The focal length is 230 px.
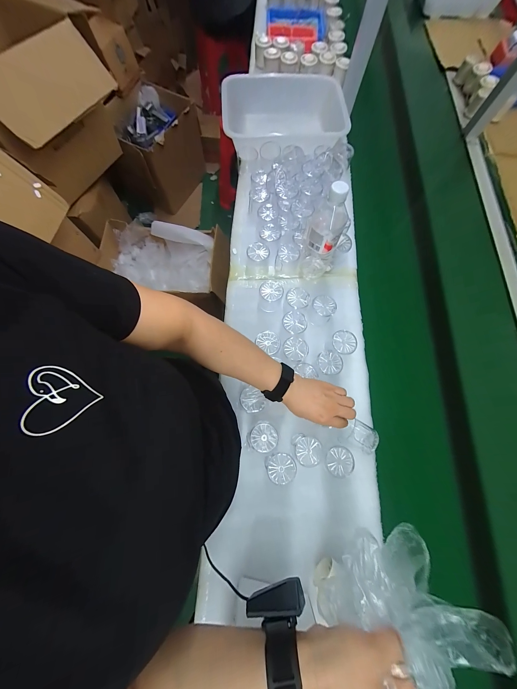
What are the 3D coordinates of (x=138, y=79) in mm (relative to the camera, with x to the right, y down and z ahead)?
(-705, -1556, 1353)

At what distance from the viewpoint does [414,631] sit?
271 mm

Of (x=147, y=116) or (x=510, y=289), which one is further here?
(x=147, y=116)

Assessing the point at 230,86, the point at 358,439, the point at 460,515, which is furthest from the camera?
the point at 230,86

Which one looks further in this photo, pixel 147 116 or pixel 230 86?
pixel 147 116

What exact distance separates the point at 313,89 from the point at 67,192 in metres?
1.130

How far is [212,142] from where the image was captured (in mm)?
1641

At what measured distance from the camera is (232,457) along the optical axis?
380 millimetres

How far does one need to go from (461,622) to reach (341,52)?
56.82 inches

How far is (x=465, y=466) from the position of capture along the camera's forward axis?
592 millimetres

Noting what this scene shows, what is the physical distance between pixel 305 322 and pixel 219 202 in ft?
5.186

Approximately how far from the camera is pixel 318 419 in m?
0.393

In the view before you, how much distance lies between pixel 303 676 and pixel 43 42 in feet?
5.366

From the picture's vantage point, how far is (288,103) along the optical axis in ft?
2.466

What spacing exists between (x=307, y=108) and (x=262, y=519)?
117.0cm

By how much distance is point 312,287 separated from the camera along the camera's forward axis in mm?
606

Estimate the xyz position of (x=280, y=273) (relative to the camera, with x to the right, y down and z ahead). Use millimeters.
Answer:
(57, -186, 604)

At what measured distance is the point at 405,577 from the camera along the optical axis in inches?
12.99

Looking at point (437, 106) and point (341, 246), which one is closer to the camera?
point (341, 246)

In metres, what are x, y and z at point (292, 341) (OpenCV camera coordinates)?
(0.074, -0.007, 0.499)

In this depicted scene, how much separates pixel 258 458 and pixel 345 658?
27.2 cm

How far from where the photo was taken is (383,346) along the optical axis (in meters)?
0.738

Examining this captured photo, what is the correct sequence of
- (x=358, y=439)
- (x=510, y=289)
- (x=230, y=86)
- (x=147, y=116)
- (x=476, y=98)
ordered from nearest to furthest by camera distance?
(x=358, y=439)
(x=510, y=289)
(x=230, y=86)
(x=476, y=98)
(x=147, y=116)
